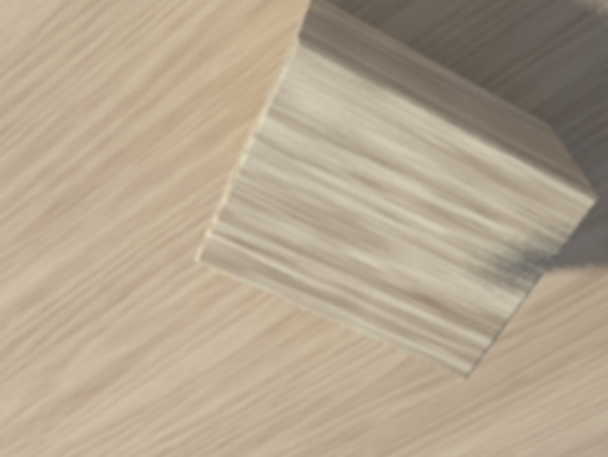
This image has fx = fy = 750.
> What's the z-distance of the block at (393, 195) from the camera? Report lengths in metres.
~0.163 m
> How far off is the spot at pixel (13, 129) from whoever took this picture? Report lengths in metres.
~0.220 m
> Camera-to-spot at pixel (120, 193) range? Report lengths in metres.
~0.226 m
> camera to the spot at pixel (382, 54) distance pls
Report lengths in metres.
~0.177 m
